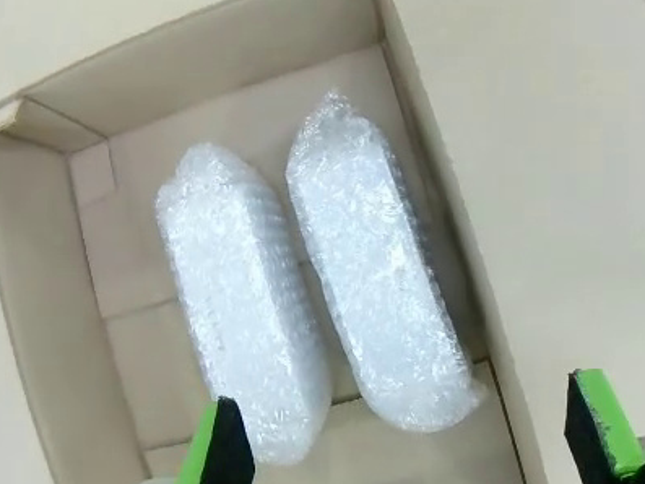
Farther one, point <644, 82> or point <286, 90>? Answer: point <286, 90>
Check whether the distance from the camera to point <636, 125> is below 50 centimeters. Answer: yes
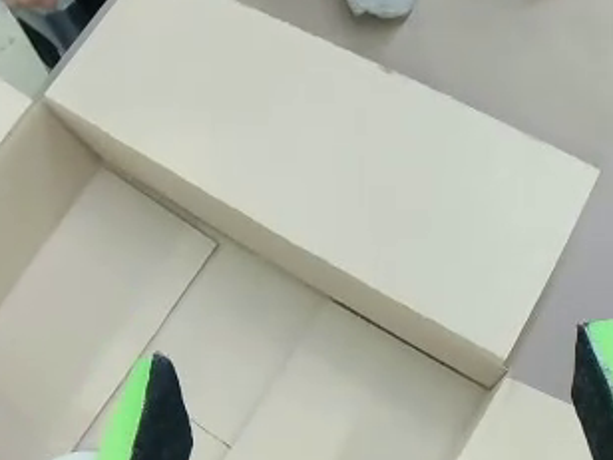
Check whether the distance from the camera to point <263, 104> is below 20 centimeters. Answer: no
